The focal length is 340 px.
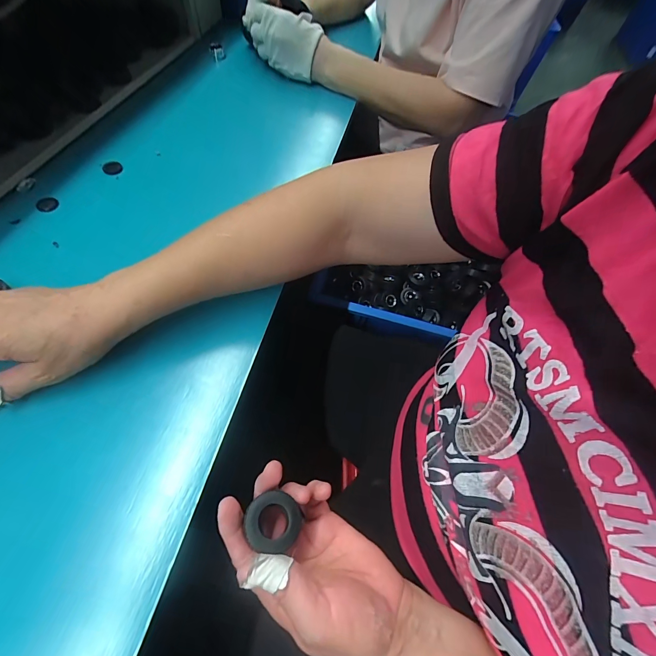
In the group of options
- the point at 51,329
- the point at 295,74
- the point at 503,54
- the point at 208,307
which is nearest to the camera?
the point at 51,329

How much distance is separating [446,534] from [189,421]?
22.2 cm

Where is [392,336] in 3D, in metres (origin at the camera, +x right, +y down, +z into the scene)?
(0.102, 0.013, 0.539)

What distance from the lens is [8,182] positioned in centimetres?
40.9

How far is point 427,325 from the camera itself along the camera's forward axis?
1.840 feet

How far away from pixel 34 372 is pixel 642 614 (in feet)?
1.26

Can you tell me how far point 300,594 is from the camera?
20.3cm

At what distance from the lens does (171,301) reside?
270 mm

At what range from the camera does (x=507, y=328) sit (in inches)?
9.45

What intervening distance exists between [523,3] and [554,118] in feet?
1.26

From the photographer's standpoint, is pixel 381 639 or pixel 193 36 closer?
pixel 381 639

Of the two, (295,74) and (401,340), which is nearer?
(401,340)

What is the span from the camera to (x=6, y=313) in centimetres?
24.1

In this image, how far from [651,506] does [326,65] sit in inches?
30.22

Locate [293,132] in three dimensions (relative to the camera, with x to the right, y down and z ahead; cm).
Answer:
(-5.5, -31.5, 55.0)

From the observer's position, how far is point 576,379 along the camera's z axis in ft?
0.63

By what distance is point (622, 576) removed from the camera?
0.16 m

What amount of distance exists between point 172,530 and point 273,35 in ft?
2.46

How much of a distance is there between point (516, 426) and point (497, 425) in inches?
0.55

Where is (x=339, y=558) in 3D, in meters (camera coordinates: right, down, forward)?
(0.009, 0.167, 0.247)

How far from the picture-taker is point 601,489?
17.5 cm

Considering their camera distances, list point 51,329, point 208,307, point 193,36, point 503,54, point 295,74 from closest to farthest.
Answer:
point 51,329 < point 208,307 < point 503,54 < point 295,74 < point 193,36

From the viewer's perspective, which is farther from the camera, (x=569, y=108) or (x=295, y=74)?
(x=295, y=74)
